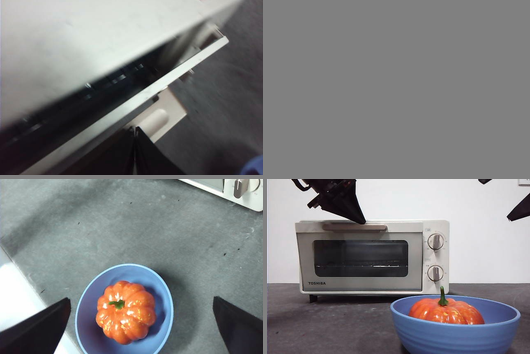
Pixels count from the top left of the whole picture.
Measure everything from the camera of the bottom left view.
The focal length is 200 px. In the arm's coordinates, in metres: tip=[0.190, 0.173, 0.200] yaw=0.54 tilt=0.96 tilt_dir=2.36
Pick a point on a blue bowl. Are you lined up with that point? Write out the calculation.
Blue bowl: at (160, 294)
Going straight down, the gripper lands at: (183, 343)
Error right in the picture ≈ -0.023 m
Error up in the picture ≈ 0.064 m
Picture right, in the arm's axes = (cos(yaw), sin(yaw)) = (cos(0.54), sin(0.54)) = (0.858, 0.514)
Picture up, in the arm's axes = (-sin(yaw), cos(yaw)) = (-0.514, 0.858)
Move = error right × picture right + error up × picture up = -0.023 × (0.858, 0.514) + 0.064 × (-0.514, 0.858) = (-0.053, 0.043) m
Goal = tip + move = (0.190, 0.173) + (-0.053, 0.043) = (0.137, 0.216) m
Distance to move = √((-0.053)² + 0.043²) = 0.068 m
Lined up (within 0.02 m)? 0.068 ≥ 0.02, so no
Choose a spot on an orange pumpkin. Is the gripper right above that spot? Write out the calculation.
Orange pumpkin: at (124, 311)
Going straight down, the gripper lands at: (183, 343)
Error right in the picture ≈ -0.063 m
Error up in the picture ≈ 0.032 m
Picture right, in the arm's axes = (cos(yaw), sin(yaw)) = (cos(0.54), sin(0.54)) = (0.858, 0.514)
Picture up, in the arm's axes = (-sin(yaw), cos(yaw)) = (-0.514, 0.858)
Move = error right × picture right + error up × picture up = -0.063 × (0.858, 0.514) + 0.032 × (-0.514, 0.858) = (-0.071, -0.005) m
Goal = tip + move = (0.190, 0.173) + (-0.071, -0.005) = (0.119, 0.168) m
Distance to move = √((-0.071)² + (-0.005)²) = 0.071 m
Lined up (within 0.02 m)? 0.071 ≥ 0.02, so no
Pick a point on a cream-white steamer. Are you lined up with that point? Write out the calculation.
Cream-white steamer: at (253, 198)
Going straight down, the gripper lands at: (183, 343)
Error right in the picture ≈ 0.124 m
Error up in the picture ≈ 0.174 m
Picture right, in the arm's axes = (cos(yaw), sin(yaw)) = (cos(0.54), sin(0.54)) = (0.858, 0.514)
Picture up, in the arm's axes = (-sin(yaw), cos(yaw)) = (-0.514, 0.858)
Move = error right × picture right + error up × picture up = 0.124 × (0.858, 0.514) + 0.174 × (-0.514, 0.858) = (0.017, 0.213) m
Goal = tip + move = (0.190, 0.173) + (0.017, 0.213) = (0.207, 0.386) m
Distance to move = √(0.017² + 0.213²) = 0.214 m
Lined up (within 0.02 m)? 0.214 ≥ 0.02, so no
